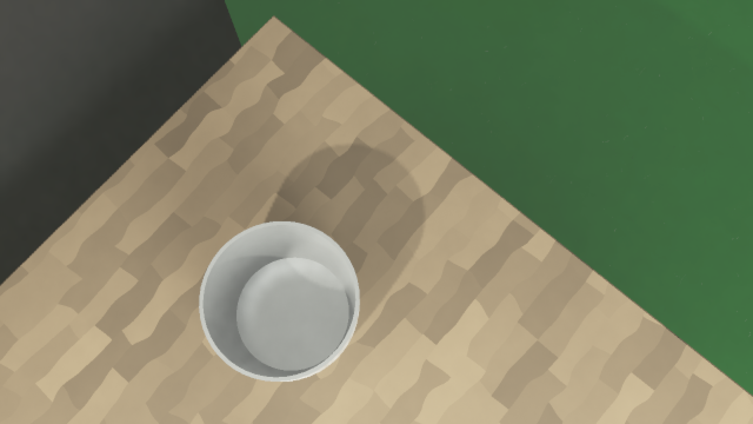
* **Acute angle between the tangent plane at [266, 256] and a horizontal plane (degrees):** 81
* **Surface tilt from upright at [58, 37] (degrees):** 0
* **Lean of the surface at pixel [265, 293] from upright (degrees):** 90
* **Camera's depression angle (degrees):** 75
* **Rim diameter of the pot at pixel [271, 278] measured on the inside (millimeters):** 140
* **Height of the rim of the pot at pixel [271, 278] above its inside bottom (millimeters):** 106
